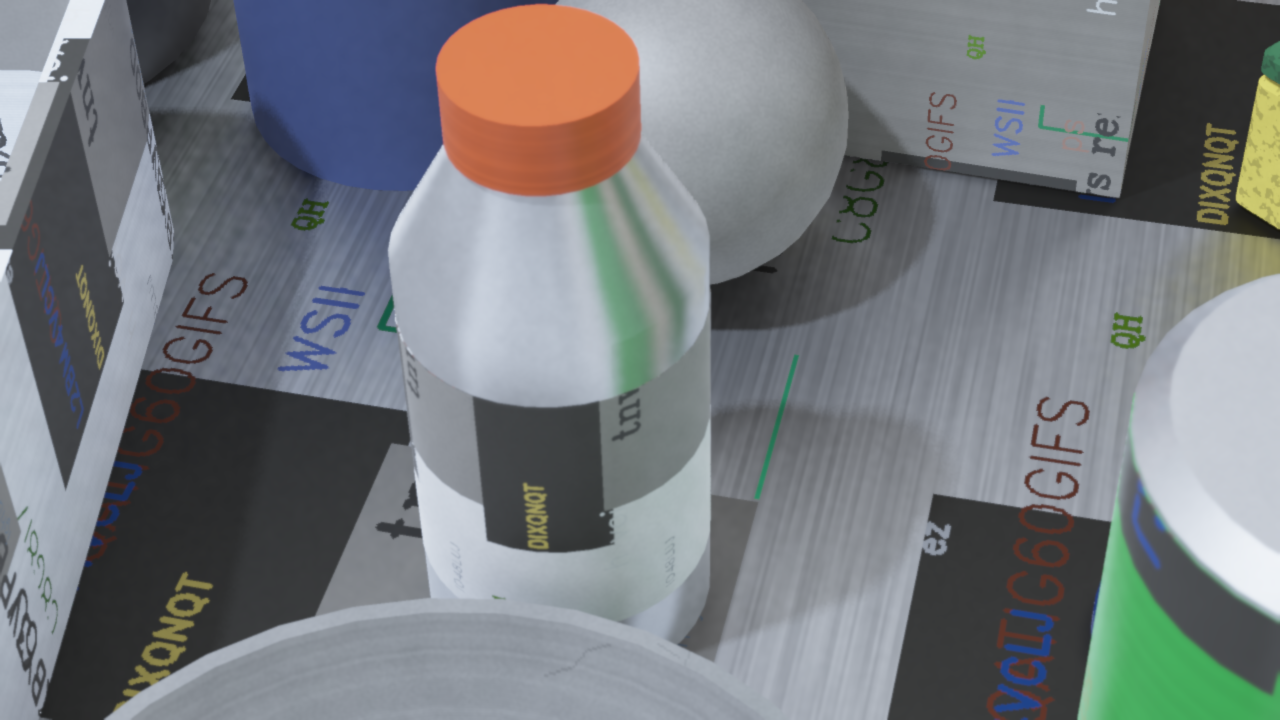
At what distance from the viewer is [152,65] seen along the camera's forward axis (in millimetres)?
534

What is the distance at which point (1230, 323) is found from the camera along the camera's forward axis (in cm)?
29.0

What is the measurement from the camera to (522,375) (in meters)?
0.354

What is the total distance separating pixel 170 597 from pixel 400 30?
12.7 centimetres

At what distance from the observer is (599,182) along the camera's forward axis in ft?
1.133

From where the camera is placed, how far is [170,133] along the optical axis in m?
0.521

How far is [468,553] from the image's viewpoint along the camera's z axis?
0.389m

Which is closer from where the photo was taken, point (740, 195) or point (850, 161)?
point (740, 195)

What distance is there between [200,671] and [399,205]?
0.156 metres

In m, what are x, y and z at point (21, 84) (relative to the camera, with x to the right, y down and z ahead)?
(-0.129, -0.057, 0.488)

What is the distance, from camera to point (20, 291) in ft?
1.275

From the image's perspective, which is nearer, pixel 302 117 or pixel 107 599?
pixel 107 599

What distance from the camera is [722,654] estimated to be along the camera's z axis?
0.410 meters

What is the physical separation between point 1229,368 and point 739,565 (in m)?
0.155

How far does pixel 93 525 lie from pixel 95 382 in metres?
0.026

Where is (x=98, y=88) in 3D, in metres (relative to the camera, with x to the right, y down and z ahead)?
(-0.100, -0.050, 0.432)

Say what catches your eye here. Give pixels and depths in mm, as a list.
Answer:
- bottle (556, 332): 350 mm

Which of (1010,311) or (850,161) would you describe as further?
(850,161)
